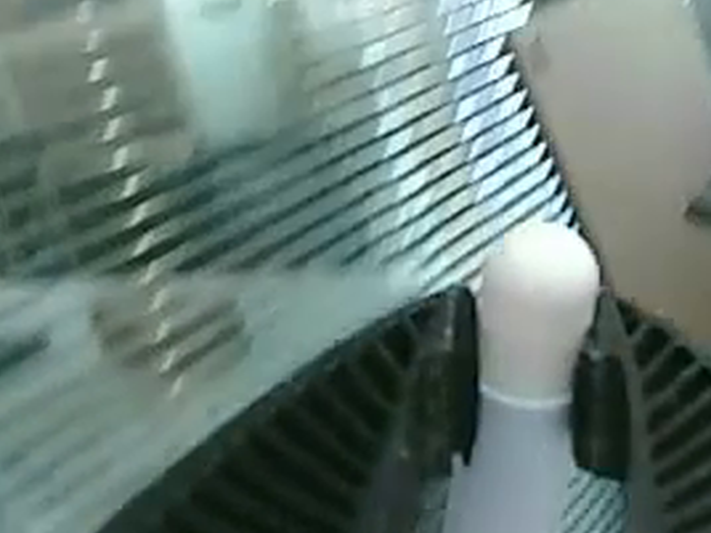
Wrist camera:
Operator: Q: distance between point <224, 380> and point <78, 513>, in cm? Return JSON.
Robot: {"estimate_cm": 14.7}
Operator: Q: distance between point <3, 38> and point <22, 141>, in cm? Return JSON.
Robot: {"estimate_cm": 7.0}
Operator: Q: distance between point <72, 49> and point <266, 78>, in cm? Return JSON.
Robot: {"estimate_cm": 17.7}
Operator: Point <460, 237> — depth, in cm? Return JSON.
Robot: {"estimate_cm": 115.7}
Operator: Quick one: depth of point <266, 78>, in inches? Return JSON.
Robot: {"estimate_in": 39.6}
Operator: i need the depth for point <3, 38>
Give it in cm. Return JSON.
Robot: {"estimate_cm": 83.9}
